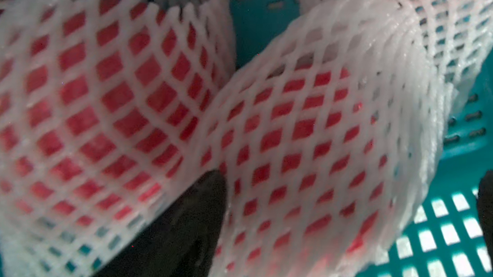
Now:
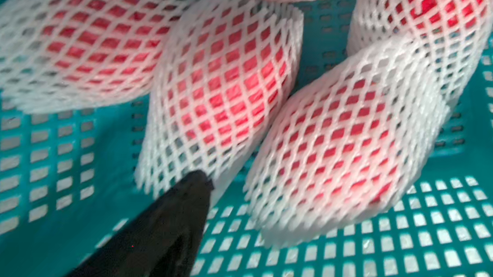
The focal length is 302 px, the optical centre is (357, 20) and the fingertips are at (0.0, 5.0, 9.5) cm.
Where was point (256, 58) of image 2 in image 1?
[129, 84]
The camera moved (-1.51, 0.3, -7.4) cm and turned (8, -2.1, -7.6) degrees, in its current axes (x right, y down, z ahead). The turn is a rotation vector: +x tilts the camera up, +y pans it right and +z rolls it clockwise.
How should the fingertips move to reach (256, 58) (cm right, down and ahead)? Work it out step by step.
Match in image 1: (129, 84)
Lens distortion: small
With the camera's turn undone = (129, 84) rotated by (-8, 2.1, 7.6) degrees = (130, 96)
Shift in x = 130 - 256 = -126 px
Pixels from centre = 130 - 357 = -227 px
Depth = (focal length * move right - pixels from centre * move ahead) / shift = (302 * (-1.51) - (-227) * (-7.4)) / (-126) = (-456.02 - 1679.8) / (-126) = -2135.82 / (-126) = 17.0 cm
Right of the camera = (x - centre x) * depth / focal length = (256 - 357) * 17.0 / 302 = -5.7 cm
Down from the camera = (y - centre y) * depth / focal length = (58 - 20) * 17.0 / 302 = 2.1 cm
Offset = (right, down, depth) - fingertips = (-5.7, 2.1, 17.0) - (0.0, 5.0, 9.5) = (-5.7, -2.9, 7.5) cm
If I closed now, would that point be between the fingertips? no
